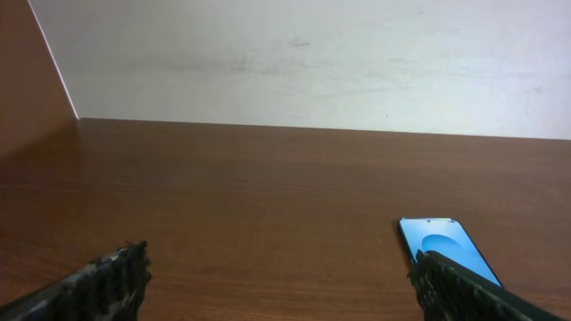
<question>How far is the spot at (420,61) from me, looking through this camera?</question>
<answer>roughly 0.535 m</answer>
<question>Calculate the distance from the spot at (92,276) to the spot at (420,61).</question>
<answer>roughly 0.591 m</answer>
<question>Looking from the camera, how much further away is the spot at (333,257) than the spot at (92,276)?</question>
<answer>roughly 0.241 m</answer>
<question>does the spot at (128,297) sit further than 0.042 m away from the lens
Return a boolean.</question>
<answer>true</answer>
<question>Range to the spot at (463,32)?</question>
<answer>roughly 0.503 m</answer>
